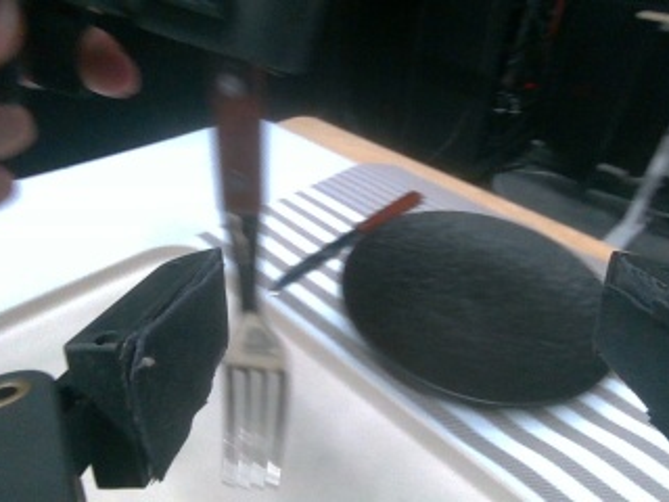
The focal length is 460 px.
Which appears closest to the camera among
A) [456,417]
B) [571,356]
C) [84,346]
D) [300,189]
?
[84,346]

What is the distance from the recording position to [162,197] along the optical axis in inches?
18.33

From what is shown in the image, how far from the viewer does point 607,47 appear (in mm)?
1446

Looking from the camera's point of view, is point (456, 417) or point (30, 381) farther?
point (456, 417)

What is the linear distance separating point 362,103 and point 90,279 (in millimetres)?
1391

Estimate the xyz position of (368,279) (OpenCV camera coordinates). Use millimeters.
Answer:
(27, 22, 351)

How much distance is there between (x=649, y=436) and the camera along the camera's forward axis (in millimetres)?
263

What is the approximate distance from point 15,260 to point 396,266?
0.305m

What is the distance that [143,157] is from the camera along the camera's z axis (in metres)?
0.533

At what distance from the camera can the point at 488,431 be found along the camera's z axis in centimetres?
26.4

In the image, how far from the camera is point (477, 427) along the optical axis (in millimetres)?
267

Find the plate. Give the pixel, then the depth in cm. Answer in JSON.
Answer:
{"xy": [475, 302], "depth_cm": 34.3}

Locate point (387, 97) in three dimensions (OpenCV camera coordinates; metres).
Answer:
(0.188, -0.533, 1.564)

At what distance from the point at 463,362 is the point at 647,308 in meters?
0.231

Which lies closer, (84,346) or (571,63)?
(84,346)

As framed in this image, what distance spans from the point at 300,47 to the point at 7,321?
1.005ft

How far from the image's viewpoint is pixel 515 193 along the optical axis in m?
1.773

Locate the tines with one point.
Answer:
(256, 417)

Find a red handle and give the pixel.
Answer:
(345, 241)

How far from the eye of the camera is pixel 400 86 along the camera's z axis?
153.3cm
